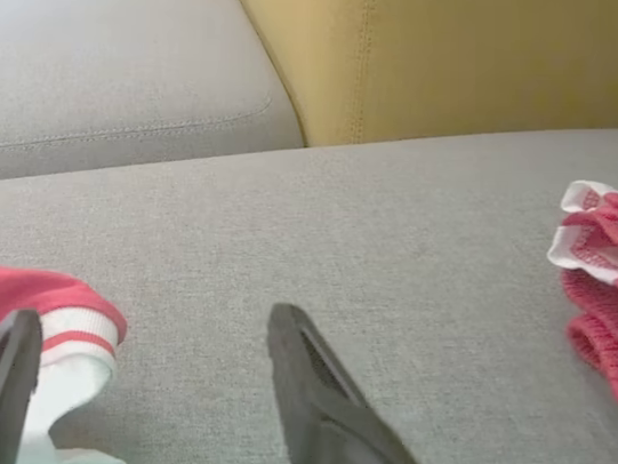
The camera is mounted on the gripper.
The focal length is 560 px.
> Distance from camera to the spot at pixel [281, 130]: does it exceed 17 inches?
Yes.
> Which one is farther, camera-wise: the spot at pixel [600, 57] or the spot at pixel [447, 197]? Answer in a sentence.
The spot at pixel [600, 57] is the farther one.
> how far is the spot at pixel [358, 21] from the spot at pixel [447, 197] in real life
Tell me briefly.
About 9.4 inches, straight-line.
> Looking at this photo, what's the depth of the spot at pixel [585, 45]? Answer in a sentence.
It's about 22.2 inches away.
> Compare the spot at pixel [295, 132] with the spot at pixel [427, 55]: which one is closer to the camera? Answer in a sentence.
I'd say the spot at pixel [427, 55].
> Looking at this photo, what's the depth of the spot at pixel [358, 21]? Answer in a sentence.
It's roughly 21.2 inches from the lens.
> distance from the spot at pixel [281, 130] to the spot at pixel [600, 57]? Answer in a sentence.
The distance is about 11.2 inches.
